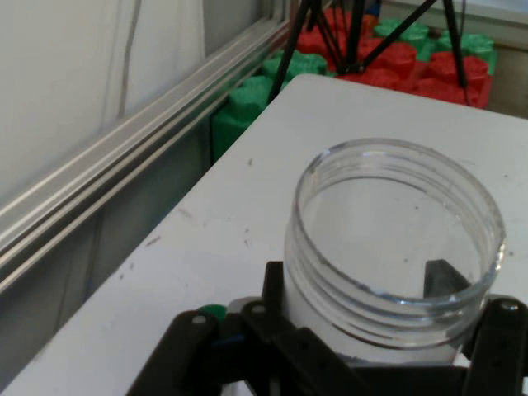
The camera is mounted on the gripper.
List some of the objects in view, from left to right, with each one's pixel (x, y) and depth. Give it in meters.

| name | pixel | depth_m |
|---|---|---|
| green plastic block | [227, 129] | 0.888 |
| green plastic block | [247, 101] | 0.867 |
| green plastic block | [296, 54] | 1.008 |
| red plastic block | [308, 42] | 1.064 |
| green plastic block | [313, 63] | 0.989 |
| red plastic block | [338, 22] | 1.176 |
| black tripod | [350, 63] | 0.948 |
| red plastic block | [386, 78] | 0.952 |
| red plastic block | [400, 58] | 1.025 |
| green plastic block | [417, 35] | 1.131 |
| green plastic block | [425, 54] | 1.103 |
| red plastic block | [436, 88] | 0.926 |
| red plastic block | [441, 66] | 1.003 |
| green plastic block | [482, 46] | 1.098 |
| green plastic block | [492, 62] | 1.116 |

